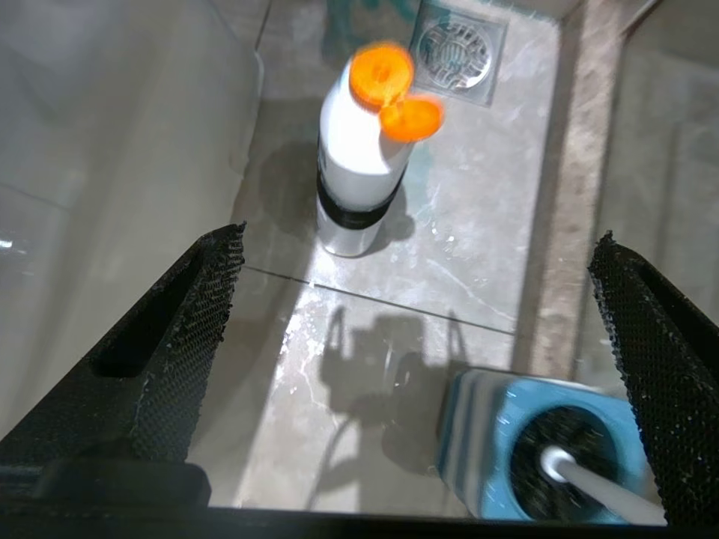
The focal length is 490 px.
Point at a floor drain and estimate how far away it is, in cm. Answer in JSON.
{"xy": [460, 51], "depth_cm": 54.7}
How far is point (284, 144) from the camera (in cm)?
52.4
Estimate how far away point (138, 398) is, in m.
0.071
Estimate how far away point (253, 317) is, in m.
0.492
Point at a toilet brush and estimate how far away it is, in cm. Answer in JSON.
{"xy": [601, 486], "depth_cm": 27.1}
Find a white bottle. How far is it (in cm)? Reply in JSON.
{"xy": [358, 173], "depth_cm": 29.6}
